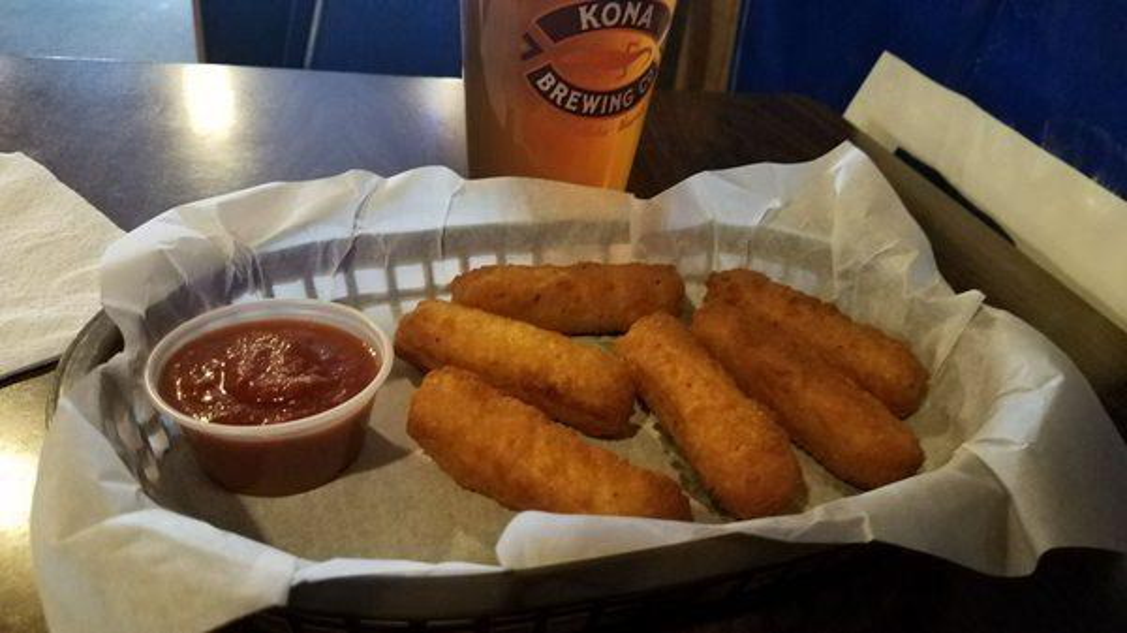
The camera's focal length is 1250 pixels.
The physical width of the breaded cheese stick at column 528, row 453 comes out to 1.0 in.
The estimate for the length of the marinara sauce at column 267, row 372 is 2.3 in.
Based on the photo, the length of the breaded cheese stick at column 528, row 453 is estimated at 3.1 in.
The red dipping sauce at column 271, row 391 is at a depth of 12.5 in.
